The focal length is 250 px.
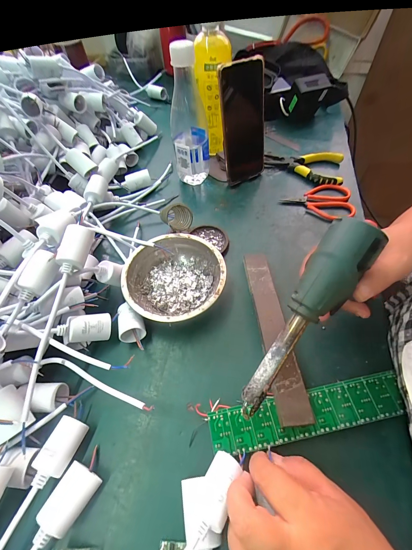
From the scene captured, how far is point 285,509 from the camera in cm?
17.3

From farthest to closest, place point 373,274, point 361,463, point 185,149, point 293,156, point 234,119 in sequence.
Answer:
point 234,119, point 293,156, point 185,149, point 361,463, point 373,274

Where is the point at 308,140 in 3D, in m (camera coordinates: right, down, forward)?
(0.201, -0.262, 0.487)

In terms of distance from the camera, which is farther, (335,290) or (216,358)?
(216,358)

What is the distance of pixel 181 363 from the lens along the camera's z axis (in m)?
0.292

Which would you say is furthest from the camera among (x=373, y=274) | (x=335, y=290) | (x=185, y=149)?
(x=185, y=149)

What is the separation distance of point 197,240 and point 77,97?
0.340 m

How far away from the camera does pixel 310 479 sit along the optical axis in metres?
0.198

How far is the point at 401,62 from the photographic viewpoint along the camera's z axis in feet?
1.892

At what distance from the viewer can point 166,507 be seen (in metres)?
0.223

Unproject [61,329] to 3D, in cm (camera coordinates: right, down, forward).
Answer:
(-15.3, 5.7, 26.4)

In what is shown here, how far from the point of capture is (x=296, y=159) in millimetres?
446

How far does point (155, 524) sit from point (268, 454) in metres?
0.115

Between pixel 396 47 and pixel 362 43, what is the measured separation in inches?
5.79

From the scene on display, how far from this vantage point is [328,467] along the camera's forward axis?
0.776 feet

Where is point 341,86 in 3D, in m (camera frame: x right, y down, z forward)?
(0.254, -0.351, 0.466)

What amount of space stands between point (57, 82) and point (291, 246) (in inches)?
18.45

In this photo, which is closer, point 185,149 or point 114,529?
point 114,529

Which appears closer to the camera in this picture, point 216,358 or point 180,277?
point 216,358

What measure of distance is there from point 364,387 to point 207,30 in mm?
518

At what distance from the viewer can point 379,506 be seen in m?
0.218

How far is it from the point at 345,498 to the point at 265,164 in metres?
0.462

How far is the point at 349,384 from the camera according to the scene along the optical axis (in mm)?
257
